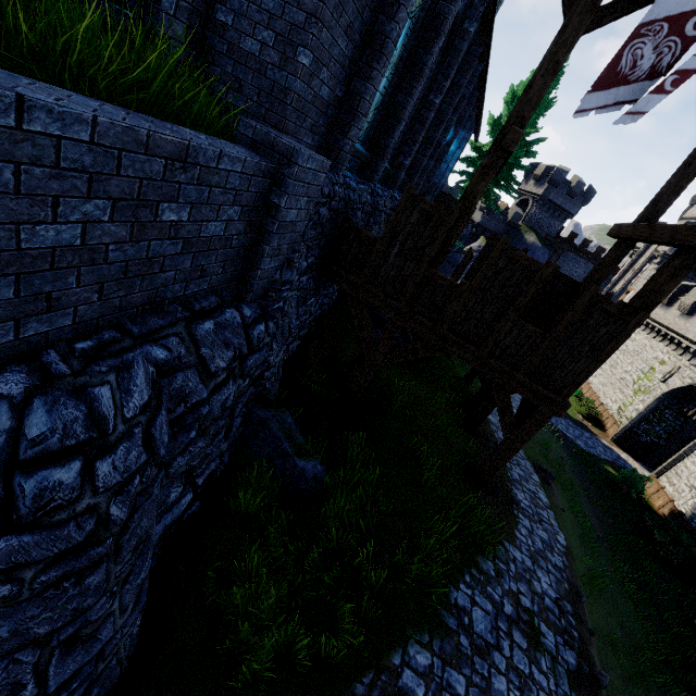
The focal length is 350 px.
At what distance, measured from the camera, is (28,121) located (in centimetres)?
200

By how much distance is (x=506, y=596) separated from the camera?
21.2 feet

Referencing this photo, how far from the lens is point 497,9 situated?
25688mm

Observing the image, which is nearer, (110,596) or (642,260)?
(110,596)

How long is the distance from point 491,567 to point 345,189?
861cm

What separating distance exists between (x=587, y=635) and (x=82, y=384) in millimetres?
9928

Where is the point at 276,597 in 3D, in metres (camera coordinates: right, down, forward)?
(-1.02, 3.58, 4.99)

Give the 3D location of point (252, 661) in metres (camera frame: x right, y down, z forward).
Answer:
(-1.23, 4.04, 4.48)

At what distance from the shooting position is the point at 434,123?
14.0m

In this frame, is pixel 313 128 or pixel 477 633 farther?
pixel 313 128

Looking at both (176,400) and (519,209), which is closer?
(176,400)

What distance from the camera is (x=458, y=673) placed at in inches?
200

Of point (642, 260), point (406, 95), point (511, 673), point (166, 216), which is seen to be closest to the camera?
point (166, 216)

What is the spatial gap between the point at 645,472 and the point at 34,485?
104 feet

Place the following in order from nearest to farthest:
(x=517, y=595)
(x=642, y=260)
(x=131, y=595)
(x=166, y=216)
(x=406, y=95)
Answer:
1. (x=166, y=216)
2. (x=131, y=595)
3. (x=517, y=595)
4. (x=406, y=95)
5. (x=642, y=260)

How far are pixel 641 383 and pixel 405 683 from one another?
100 feet

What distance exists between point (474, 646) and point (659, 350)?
101 feet

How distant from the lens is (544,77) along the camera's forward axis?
580 cm

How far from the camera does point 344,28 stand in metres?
5.57

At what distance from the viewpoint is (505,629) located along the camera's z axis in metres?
5.95

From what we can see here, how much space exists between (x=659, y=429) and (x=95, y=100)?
33.3 metres

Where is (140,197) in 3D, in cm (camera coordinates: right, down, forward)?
(-175, -127, 293)

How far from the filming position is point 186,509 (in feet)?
17.3
